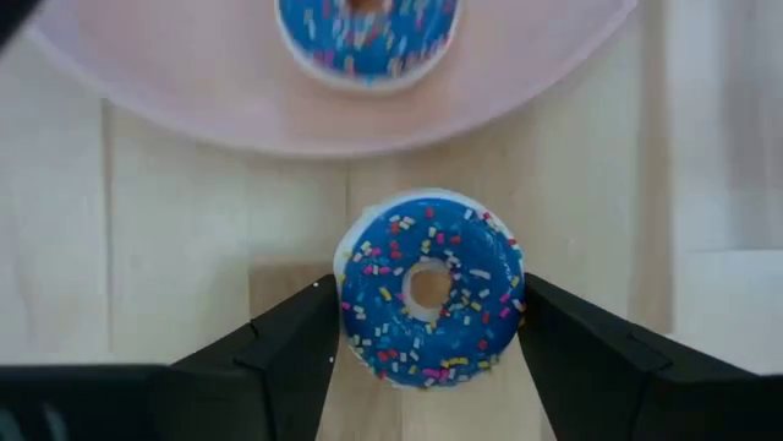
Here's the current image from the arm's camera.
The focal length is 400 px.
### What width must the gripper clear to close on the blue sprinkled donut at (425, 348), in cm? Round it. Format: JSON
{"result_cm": 4}

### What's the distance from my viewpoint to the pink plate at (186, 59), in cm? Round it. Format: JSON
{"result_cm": 10}

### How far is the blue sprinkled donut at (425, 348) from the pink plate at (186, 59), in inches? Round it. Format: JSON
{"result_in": 4}

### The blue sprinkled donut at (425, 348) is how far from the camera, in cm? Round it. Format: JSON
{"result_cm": 9}

